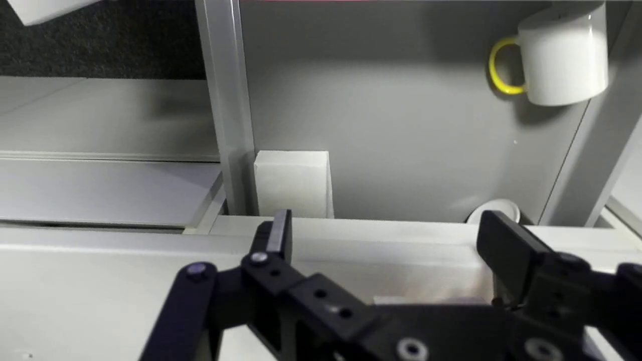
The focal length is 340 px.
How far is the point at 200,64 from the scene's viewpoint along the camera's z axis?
1153mm

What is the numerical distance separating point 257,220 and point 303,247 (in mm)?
113

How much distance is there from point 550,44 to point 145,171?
61.5 centimetres

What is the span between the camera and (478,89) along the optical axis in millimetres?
479

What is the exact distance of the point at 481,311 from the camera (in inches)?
3.45

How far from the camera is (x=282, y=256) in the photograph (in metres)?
0.12

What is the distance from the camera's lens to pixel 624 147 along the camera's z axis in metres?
0.46

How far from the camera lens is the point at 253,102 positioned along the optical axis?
50.8cm

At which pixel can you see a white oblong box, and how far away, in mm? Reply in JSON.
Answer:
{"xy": [292, 186], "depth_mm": 530}

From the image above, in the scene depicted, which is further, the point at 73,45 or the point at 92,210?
the point at 73,45

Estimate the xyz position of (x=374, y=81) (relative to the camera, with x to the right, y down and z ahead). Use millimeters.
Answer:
(83, -138, 481)

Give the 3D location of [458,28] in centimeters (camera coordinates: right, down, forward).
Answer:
(18.3, -19.5, 44.1)

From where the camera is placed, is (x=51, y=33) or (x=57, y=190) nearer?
(x=57, y=190)

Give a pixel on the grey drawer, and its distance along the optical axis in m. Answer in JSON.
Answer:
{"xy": [396, 141], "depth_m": 0.525}

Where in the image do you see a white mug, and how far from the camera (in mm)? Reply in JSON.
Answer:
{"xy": [565, 65], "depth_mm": 405}

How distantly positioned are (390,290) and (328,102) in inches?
10.65

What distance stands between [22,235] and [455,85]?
23.62 inches

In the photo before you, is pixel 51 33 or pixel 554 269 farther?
pixel 51 33

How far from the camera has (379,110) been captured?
502 millimetres

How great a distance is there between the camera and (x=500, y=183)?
0.56 m
